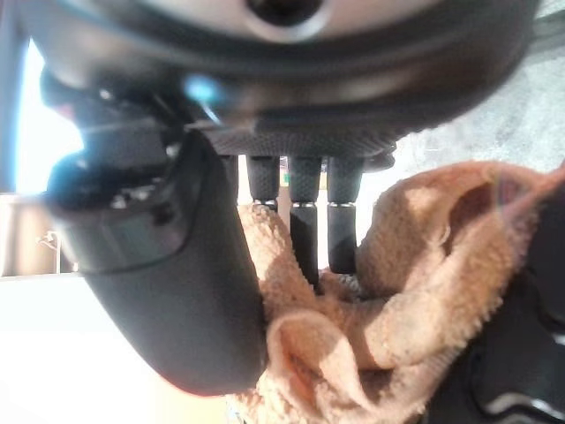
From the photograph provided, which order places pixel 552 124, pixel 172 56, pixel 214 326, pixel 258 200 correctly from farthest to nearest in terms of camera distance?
1. pixel 552 124
2. pixel 258 200
3. pixel 214 326
4. pixel 172 56

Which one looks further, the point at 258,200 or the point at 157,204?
the point at 258,200

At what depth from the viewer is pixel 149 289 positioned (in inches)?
2.37

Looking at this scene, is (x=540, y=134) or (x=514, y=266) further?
(x=540, y=134)

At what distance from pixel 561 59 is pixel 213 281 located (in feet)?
2.380

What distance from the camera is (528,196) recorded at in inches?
3.06

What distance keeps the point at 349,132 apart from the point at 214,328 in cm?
6.1

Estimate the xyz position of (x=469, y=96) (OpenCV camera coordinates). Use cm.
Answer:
(4.2, -2.8, 6.1)

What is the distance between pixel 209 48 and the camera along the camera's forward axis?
48 mm

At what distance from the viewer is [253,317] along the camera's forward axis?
0.079 metres

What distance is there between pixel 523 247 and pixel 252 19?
8.7cm

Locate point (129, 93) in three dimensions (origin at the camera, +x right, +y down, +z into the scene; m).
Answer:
(-0.028, -0.024, 0.050)

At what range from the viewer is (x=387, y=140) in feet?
0.245

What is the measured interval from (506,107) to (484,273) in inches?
27.15

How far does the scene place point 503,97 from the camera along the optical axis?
565 millimetres

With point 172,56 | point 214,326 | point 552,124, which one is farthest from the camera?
point 552,124

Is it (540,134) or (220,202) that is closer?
(220,202)

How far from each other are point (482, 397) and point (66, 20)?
5.07 inches

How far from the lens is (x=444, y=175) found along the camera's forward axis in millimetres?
85

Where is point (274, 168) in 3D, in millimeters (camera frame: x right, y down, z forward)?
(-4, -25, 131)

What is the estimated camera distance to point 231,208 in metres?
0.066

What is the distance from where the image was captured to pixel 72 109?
0.051 m

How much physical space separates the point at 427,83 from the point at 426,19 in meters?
0.013
